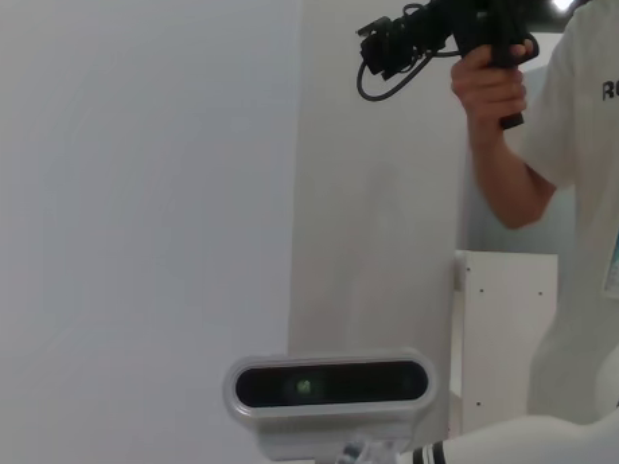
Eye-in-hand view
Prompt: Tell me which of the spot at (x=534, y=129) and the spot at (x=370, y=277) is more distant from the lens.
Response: The spot at (x=370, y=277) is further.

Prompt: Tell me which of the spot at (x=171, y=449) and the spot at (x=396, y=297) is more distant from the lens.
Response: The spot at (x=396, y=297) is further.

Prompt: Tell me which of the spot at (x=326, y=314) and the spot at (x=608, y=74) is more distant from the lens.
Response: The spot at (x=326, y=314) is further.

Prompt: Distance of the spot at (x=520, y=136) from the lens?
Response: The depth is 114.6 centimeters.

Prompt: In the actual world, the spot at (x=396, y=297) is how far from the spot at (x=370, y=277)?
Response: ~7.0 centimeters

